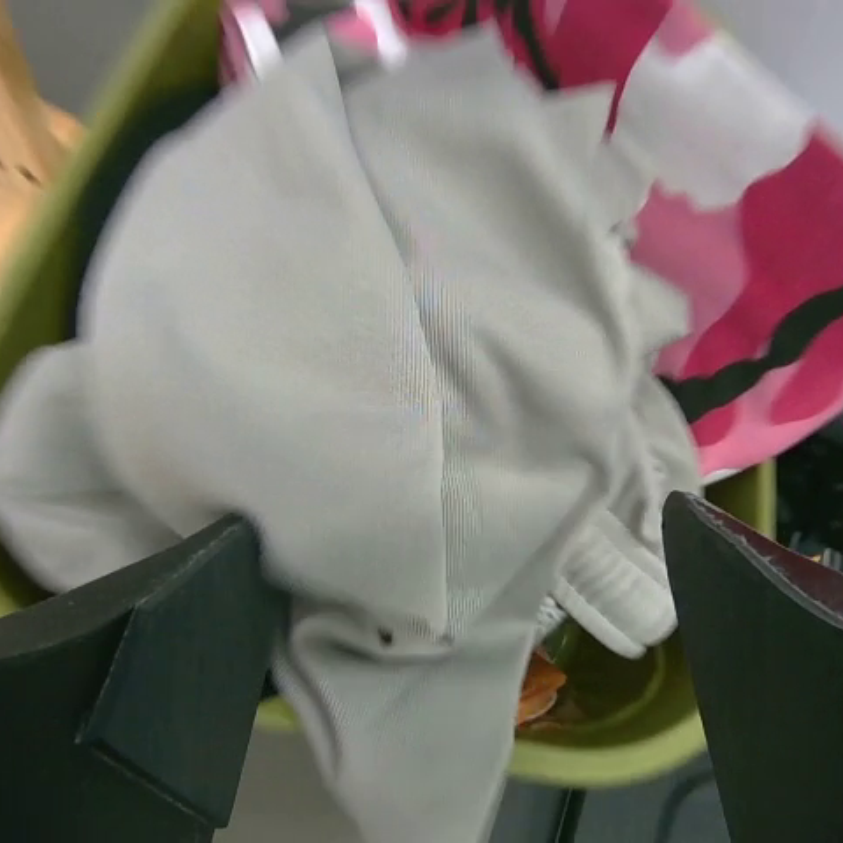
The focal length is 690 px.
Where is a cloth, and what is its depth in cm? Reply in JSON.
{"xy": [374, 324], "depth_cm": 16.8}
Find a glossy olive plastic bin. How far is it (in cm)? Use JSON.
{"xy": [647, 736], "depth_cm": 21.5}
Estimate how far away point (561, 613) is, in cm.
23.0
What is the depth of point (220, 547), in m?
0.111
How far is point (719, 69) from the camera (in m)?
0.240
